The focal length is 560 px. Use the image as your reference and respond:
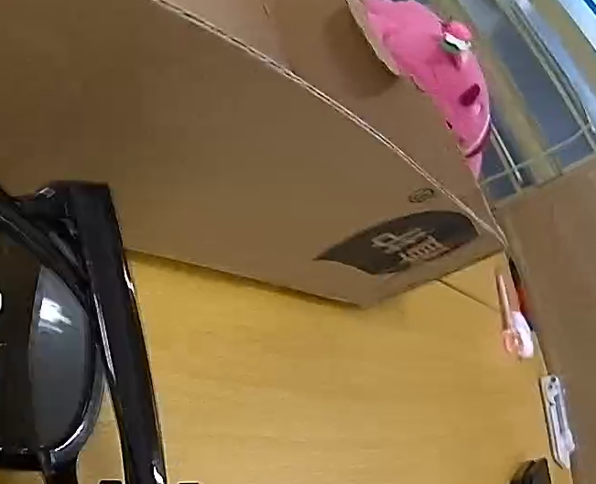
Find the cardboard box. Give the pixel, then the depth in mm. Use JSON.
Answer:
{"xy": [59, 84], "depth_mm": 106}

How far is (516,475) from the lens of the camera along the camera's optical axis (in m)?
0.430

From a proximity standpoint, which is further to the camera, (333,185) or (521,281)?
(521,281)

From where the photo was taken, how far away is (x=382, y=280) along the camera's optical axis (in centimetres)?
26.2

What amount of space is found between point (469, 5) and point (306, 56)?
692 mm

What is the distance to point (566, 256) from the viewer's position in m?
0.758

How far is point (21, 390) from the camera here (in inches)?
3.97

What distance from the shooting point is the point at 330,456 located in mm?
223

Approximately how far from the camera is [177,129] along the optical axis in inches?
5.17

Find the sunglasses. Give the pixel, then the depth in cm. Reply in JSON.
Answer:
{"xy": [5, 349], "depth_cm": 10.1}

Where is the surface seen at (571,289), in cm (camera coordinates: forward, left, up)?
(74.3, -39.9, -4.8)

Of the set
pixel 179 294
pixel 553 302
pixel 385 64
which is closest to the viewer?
pixel 179 294

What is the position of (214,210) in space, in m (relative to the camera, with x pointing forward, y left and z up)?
(0.169, 0.025, 0.009)

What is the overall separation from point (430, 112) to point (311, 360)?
166 millimetres

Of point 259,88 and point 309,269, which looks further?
point 309,269

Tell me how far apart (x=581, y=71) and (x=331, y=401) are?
782mm

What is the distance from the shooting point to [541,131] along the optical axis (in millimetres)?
816

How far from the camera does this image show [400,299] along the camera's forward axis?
1.171 feet

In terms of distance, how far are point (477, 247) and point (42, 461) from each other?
21.0cm
